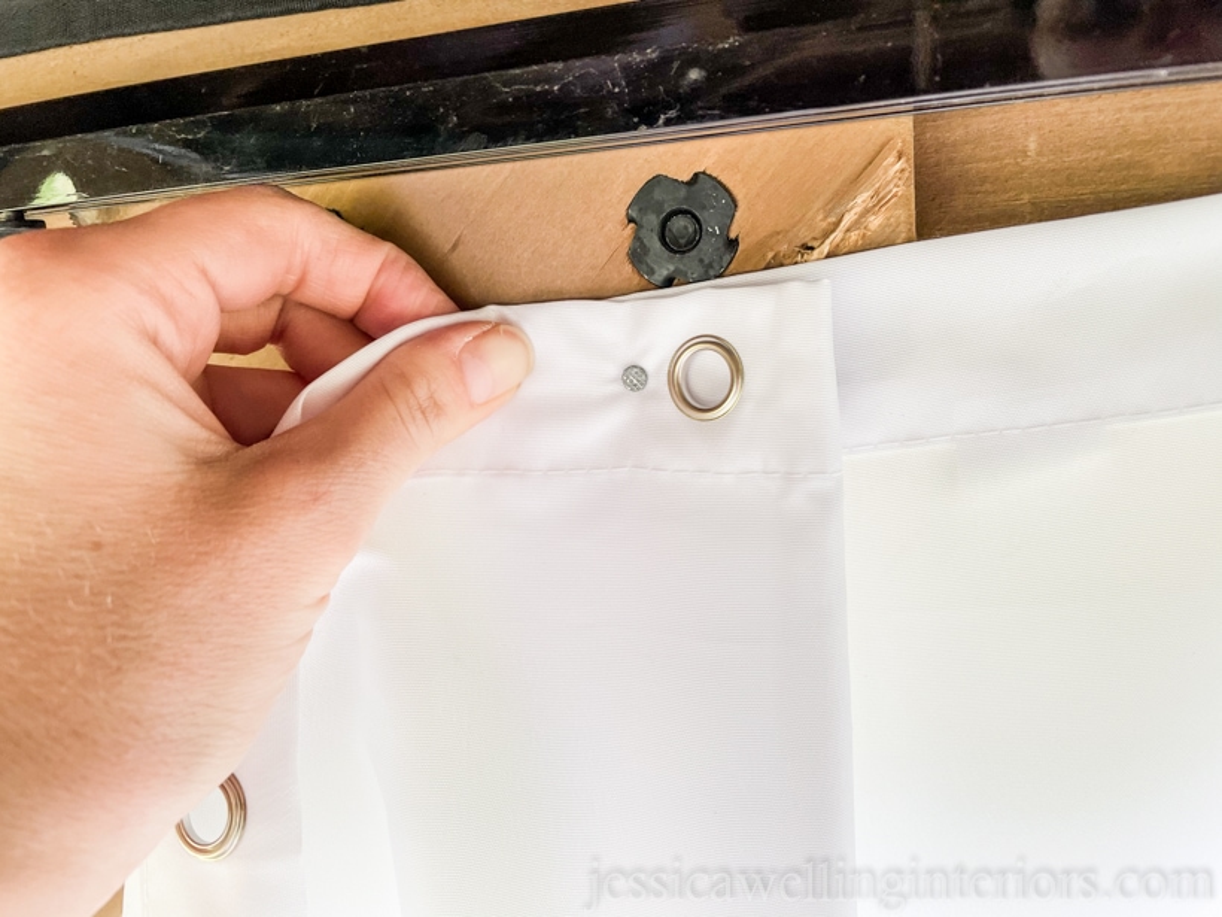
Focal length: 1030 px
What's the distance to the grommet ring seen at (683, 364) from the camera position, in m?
0.220

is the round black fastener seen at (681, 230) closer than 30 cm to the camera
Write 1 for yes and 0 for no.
1

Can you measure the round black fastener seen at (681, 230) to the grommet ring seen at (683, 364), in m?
0.029

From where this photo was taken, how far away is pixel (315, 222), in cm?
23.3

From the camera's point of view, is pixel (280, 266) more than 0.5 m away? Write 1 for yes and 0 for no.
0

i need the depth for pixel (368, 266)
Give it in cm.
23.4

